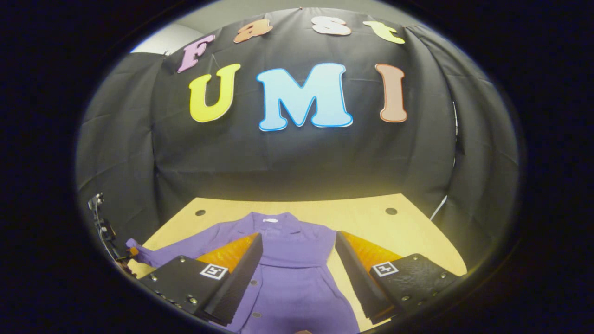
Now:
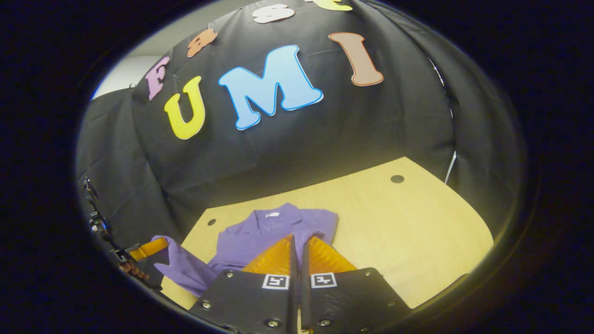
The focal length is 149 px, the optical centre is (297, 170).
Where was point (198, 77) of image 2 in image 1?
[238, 65]
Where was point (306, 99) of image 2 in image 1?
[336, 121]
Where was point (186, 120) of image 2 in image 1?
[208, 104]
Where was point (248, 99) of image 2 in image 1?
[281, 103]
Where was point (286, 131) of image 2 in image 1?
[306, 144]
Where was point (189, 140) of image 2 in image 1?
[203, 124]
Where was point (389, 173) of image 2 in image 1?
[385, 205]
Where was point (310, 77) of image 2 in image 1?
[346, 101]
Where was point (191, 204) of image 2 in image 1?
[179, 187]
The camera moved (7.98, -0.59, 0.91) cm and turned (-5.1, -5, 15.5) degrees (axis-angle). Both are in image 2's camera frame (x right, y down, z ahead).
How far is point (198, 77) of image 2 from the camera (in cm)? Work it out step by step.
Match in image 1: (238, 65)
Lens distortion: too large to triangulate
Depth by eye ≈ 39.2 cm
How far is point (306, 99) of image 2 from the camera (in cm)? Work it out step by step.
Match in image 1: (336, 121)
Lens distortion: too large to triangulate
Depth by eye ≈ 43.5 cm
